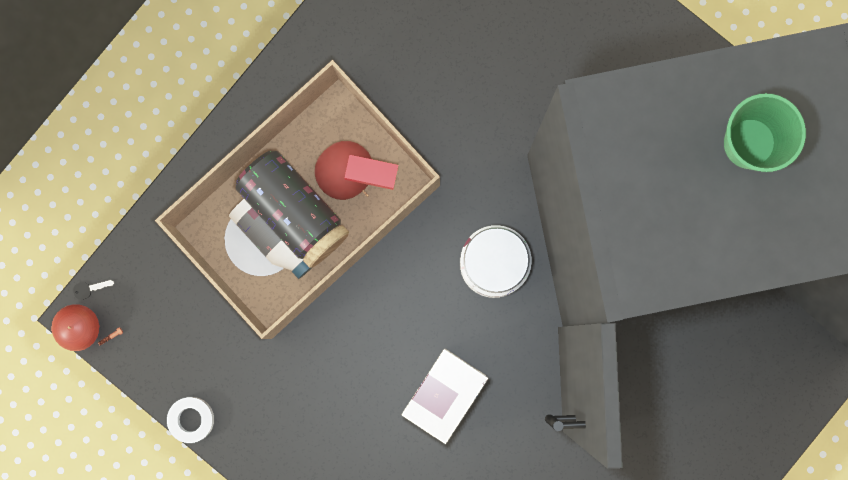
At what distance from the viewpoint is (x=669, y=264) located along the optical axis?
153.8 centimetres

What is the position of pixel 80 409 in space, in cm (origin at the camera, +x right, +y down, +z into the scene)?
(-58.7, 29.0, 277.1)

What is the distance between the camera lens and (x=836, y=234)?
5.042 feet

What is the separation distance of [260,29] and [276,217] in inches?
33.36

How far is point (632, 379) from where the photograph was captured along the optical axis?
2129mm

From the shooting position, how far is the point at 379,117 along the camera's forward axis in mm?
2056

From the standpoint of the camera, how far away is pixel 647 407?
2.13 metres

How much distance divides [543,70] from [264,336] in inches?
20.26

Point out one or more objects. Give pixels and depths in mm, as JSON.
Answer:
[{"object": "block", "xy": [371, 172], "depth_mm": 2051}, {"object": "cup", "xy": [764, 133], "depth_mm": 1540}]

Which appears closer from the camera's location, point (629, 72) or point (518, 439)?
point (629, 72)

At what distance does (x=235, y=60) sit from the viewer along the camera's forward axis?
280.3 centimetres

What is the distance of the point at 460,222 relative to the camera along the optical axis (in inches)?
84.42

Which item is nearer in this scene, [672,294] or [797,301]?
[672,294]

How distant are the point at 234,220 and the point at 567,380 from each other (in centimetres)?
47.8

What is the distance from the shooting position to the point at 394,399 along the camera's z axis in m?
2.13

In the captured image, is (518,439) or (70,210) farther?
(70,210)

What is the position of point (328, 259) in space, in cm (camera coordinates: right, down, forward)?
(-12.6, 2.6, 214.1)

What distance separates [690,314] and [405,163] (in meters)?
0.42
